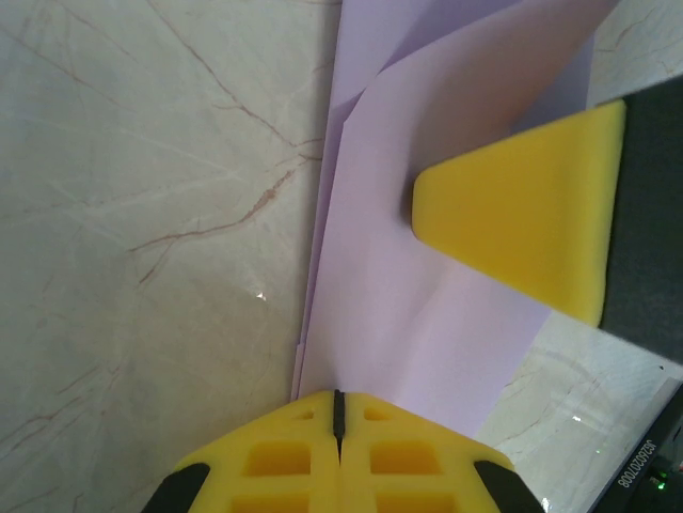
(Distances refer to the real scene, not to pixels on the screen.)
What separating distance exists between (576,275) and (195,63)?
66 millimetres

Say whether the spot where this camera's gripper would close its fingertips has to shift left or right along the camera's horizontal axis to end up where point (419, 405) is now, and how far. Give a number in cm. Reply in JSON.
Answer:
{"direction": "right", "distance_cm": 2.2}

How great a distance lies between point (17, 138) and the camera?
51 millimetres

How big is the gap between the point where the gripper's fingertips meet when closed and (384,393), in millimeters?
16

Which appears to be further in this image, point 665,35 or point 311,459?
point 665,35

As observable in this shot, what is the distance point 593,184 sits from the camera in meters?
0.062

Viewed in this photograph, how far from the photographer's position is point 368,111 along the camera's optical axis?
8.1 cm

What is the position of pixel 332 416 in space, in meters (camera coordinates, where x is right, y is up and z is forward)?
(-0.001, -0.029, 0.077)

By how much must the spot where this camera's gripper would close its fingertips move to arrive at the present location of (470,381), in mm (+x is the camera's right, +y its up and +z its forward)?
(40, -2, 35)

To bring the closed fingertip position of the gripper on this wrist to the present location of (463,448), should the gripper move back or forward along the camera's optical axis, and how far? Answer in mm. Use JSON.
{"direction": "back", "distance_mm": 27}

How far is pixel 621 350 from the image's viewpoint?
210 mm

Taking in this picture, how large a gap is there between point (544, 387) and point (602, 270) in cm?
11.7

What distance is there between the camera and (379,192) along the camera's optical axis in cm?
8.7

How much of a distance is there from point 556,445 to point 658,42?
168mm

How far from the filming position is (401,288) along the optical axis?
98mm

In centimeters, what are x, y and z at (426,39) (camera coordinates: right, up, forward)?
(1.9, 4.5, 8.5)

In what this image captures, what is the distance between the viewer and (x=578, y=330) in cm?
17.1

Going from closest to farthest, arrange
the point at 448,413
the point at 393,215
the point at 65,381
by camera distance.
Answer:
the point at 65,381 < the point at 393,215 < the point at 448,413

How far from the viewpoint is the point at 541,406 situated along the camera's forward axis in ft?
0.542

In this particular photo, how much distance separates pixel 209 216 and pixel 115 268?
1.6cm

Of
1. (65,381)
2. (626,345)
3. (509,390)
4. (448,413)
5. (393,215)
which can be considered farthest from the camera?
(626,345)

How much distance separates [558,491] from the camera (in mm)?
201

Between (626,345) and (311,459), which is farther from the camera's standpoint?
(626,345)

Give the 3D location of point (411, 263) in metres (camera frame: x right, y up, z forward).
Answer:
(0.018, -0.001, 0.098)

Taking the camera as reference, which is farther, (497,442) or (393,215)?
(497,442)

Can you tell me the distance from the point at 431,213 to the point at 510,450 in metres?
0.118

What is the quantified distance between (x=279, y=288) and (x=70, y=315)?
0.034 meters
